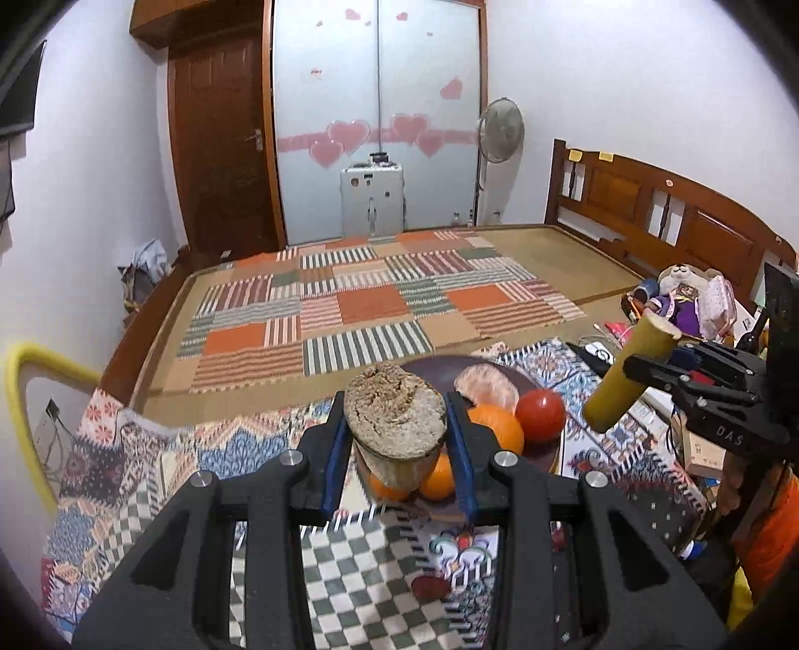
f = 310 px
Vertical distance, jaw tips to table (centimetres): 15.2
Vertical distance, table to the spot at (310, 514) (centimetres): 17.7
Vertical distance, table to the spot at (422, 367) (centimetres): 2.4
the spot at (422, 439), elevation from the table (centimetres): 17.0
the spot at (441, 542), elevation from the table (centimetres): 0.0
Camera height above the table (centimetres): 25.3
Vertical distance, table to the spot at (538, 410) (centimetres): 5.9
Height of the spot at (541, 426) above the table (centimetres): 5.0
